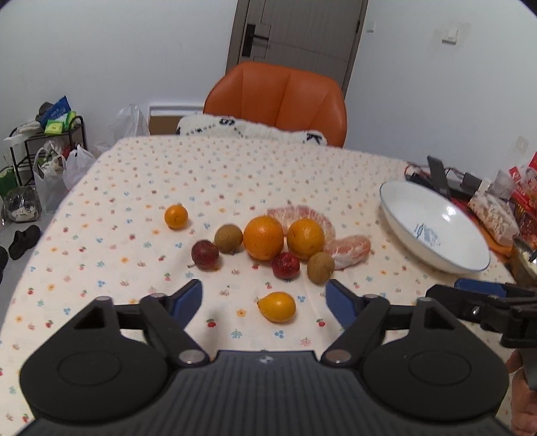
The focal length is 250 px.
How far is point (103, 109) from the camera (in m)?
1.333
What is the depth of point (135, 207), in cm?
27.0
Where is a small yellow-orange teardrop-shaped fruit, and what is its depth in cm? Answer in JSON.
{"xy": [277, 306], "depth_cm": 18.4}
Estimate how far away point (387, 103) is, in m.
1.243
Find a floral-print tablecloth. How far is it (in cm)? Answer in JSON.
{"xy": [117, 208], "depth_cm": 26.4}
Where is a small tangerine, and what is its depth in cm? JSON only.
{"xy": [175, 216], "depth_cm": 24.5}
